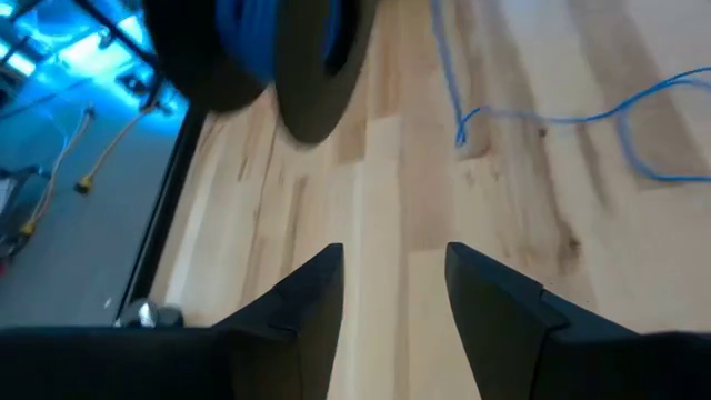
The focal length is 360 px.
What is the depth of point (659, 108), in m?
0.280
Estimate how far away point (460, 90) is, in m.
0.370
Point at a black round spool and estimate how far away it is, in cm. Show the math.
Position in the image: (211, 79)
Opposite edges: (163, 72), (218, 39)
Span in the image = √((218 − 163)² + (72 − 39)²) = 64 px
Actual span ≈ 1.6 cm
Distance from the camera = focal length × actual span ÷ span in the image = 360 × 1.6 ÷ 64 = 9.0 cm
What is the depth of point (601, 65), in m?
0.318
